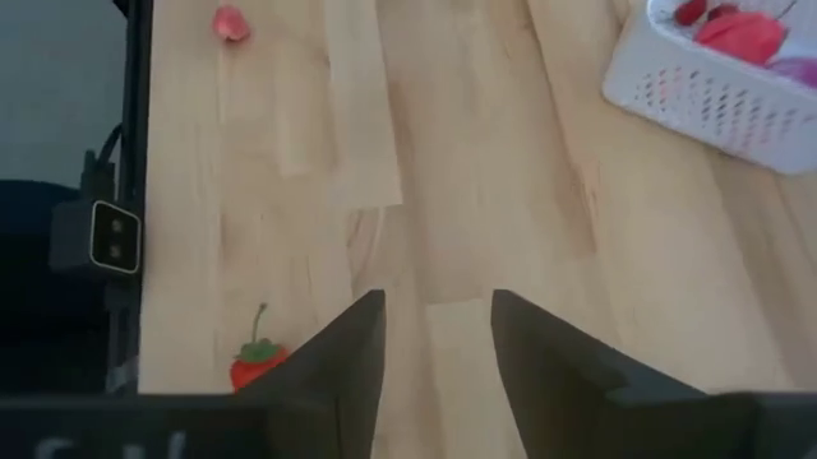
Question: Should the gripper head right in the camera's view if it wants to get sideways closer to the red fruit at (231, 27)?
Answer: no

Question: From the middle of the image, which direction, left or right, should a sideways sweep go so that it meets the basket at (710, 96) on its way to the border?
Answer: right

